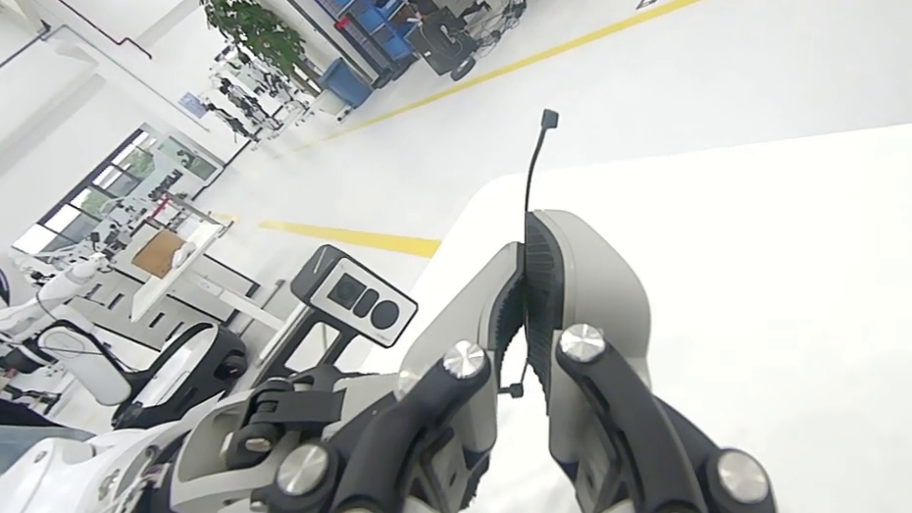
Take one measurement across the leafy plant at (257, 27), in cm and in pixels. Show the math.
Physical size: about 54.0 cm
Edge pixels: (241, 49), (270, 10)
Size in the image = sqrt((270 - 241)^2 + (49 - 10)^2) = 49 px
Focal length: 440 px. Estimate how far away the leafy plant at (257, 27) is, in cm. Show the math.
Distance = focal length * physical size / size in the image = 440 * 54.0 / 49 = 484.9 cm
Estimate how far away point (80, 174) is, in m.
5.198
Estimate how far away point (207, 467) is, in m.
0.172
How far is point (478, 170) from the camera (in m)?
2.381
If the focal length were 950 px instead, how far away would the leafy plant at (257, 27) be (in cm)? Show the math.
Distance = focal length * physical size / size in the image = 950 * 54.0 / 49 = 1046.9 cm
